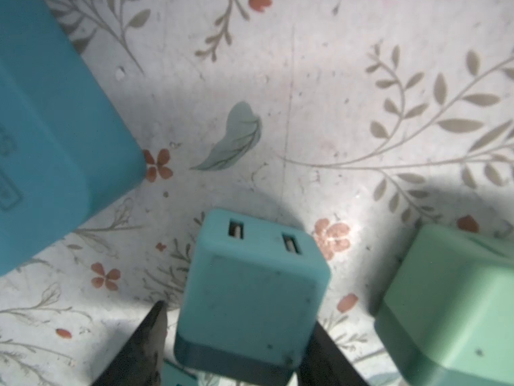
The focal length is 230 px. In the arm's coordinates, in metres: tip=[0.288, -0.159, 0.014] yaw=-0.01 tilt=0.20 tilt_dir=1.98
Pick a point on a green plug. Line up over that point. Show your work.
Green plug: pixel (472, 311)
Spot straight below the gripper: (225, 315)
Error right in the picture ≈ 0.070 m
Error up in the picture ≈ 0.026 m
Picture right, in the arm's axes = (cos(yaw), sin(yaw)) = (cos(-0.01), sin(-0.01)) = (1.000, -0.010)
Picture up, in the arm's axes = (-sin(yaw), cos(yaw)) = (0.010, 1.000)
Move = error right × picture right + error up × picture up = 0.070 × (1.000, -0.010) + 0.026 × (0.010, 1.000) = (0.070, 0.025) m
Target = tip + move = (0.288, -0.159) + (0.070, 0.025) = (0.358, -0.134) m
Distance to move = √(0.070² + 0.025²) = 0.074 m
Lined up before moving (within 0.02 m)? 0.074 ≥ 0.02, so no
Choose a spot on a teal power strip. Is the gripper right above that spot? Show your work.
Teal power strip: pixel (7, 121)
Spot straight below the gripper: (225, 315)
Error right in the picture ≈ -0.047 m
Error up in the picture ≈ 0.073 m
Picture right, in the arm's axes = (cos(yaw), sin(yaw)) = (cos(-0.01), sin(-0.01)) = (1.000, -0.010)
Picture up, in the arm's axes = (-sin(yaw), cos(yaw)) = (0.010, 1.000)
Move = error right × picture right + error up × picture up = -0.047 × (1.000, -0.010) + 0.073 × (0.010, 1.000) = (-0.046, 0.073) m
Target = tip + move = (0.288, -0.159) + (-0.046, 0.073) = (0.242, -0.086) m
Distance to move = √((-0.046)² + 0.073²) = 0.086 m
Lined up (within 0.02 m)? 0.086 ≥ 0.02, so no
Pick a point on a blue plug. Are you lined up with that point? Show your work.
Blue plug: pixel (250, 289)
Spot straight below the gripper: (225, 315)
Error right in the picture ≈ 0.009 m
Error up in the picture ≈ 0.030 m
Picture right, in the arm's axes = (cos(yaw), sin(yaw)) = (cos(-0.01), sin(-0.01)) = (1.000, -0.010)
Picture up, in the arm's axes = (-sin(yaw), cos(yaw)) = (0.010, 1.000)
Move = error right × picture right + error up × picture up = 0.009 × (1.000, -0.010) + 0.030 × (0.010, 1.000) = (0.009, 0.030) m
Target = tip + move = (0.288, -0.159) + (0.009, 0.030) = (0.297, -0.129) m
Distance to move = √(0.009² + 0.030²) = 0.031 m
Lined up (within 0.02 m)? 0.031 ≥ 0.02, so no
